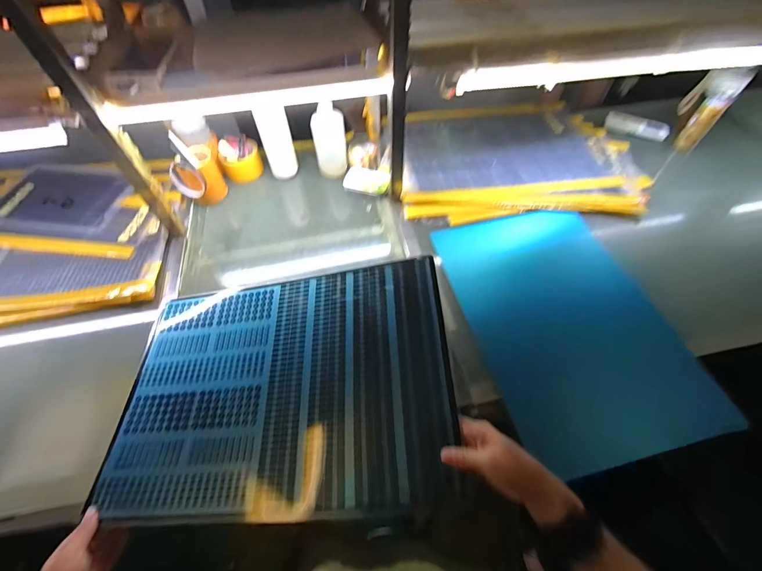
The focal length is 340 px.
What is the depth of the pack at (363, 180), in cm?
85.6
